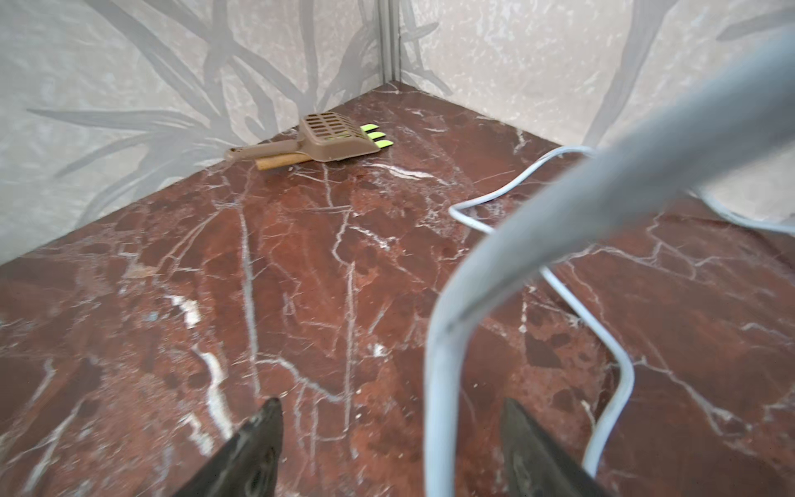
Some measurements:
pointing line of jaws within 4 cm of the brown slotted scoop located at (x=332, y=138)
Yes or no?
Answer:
No.
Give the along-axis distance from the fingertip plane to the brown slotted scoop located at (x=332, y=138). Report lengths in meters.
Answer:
0.320 m.
